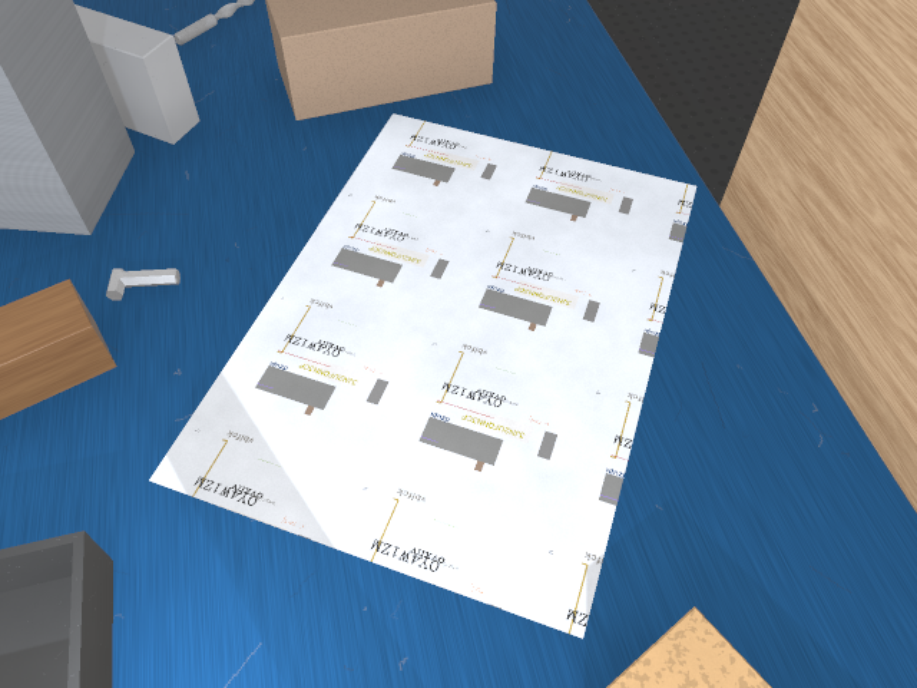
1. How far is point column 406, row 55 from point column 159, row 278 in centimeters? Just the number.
22
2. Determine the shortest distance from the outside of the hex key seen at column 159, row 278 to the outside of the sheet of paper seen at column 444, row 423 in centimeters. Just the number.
5
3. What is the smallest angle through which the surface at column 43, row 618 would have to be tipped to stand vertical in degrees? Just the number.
90
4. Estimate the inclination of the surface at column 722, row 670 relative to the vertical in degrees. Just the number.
90
